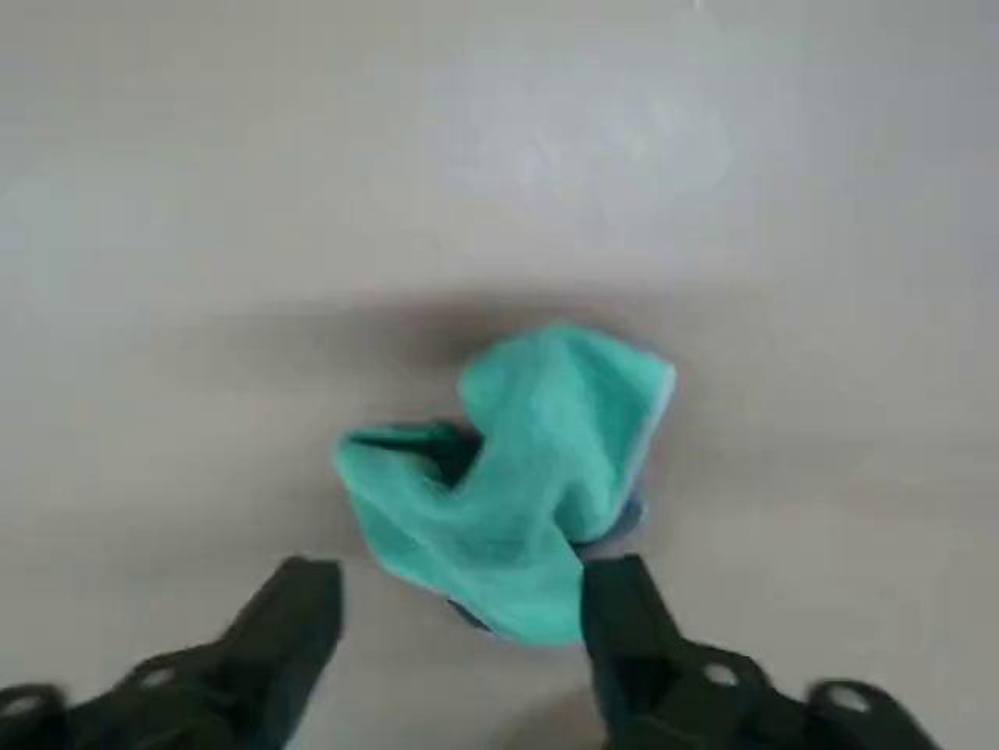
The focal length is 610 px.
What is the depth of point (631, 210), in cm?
22.3
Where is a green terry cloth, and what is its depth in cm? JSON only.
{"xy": [476, 514], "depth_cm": 21.1}
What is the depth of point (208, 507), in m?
0.260
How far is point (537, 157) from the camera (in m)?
0.220
